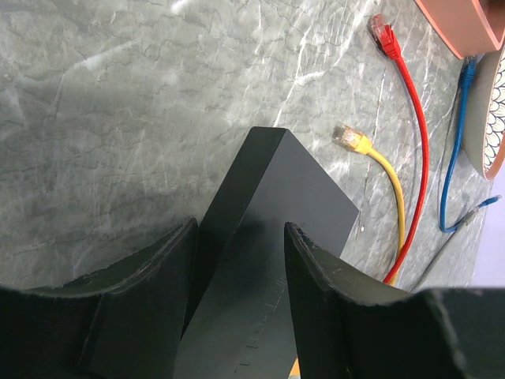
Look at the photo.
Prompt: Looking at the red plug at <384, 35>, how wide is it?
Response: 0.015 m

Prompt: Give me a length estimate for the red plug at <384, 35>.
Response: 0.040 m

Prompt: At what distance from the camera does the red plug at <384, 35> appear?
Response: 0.235 m

